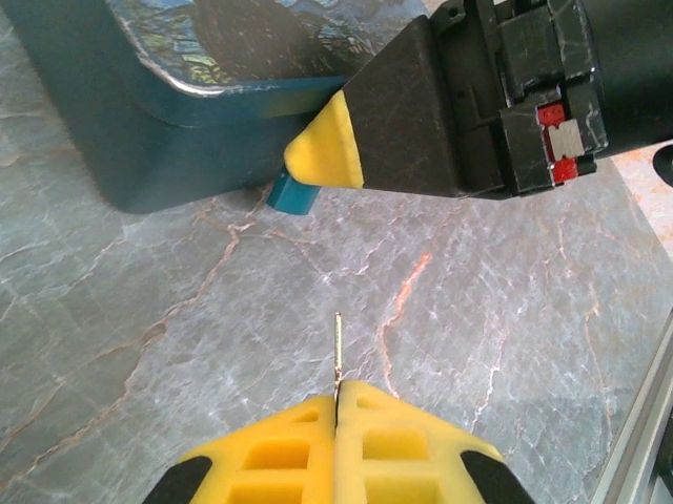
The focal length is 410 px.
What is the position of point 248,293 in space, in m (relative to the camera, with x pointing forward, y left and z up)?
(0.185, 0.037, -0.018)

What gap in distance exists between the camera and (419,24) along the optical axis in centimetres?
13.1

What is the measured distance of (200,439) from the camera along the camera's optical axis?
0.495ft

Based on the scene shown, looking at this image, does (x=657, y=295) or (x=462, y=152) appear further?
(x=657, y=295)

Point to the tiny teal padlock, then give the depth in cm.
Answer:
(292,197), 18.6 cm

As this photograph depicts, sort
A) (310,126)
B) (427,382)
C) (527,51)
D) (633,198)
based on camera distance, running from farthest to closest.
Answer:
1. (633,198)
2. (427,382)
3. (310,126)
4. (527,51)

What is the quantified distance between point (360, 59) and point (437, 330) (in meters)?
0.16

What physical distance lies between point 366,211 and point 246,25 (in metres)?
0.14

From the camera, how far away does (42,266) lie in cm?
14.2

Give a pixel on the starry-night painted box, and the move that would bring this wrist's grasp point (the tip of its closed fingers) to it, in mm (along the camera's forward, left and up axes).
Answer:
(138, 114), offset (28, 58, 75)

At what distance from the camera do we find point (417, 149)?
137 mm

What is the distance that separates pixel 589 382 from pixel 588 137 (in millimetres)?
303

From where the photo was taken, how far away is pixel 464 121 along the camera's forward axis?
0.436 feet

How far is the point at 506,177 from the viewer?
124 millimetres

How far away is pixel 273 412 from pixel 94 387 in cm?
6.8

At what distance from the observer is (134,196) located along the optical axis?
0.15 meters

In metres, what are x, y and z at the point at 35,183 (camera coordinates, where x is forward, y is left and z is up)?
(0.151, 0.109, 0.026)

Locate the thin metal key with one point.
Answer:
(338, 348)

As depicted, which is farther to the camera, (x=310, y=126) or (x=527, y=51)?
(x=310, y=126)

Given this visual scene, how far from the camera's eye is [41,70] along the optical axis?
160 millimetres
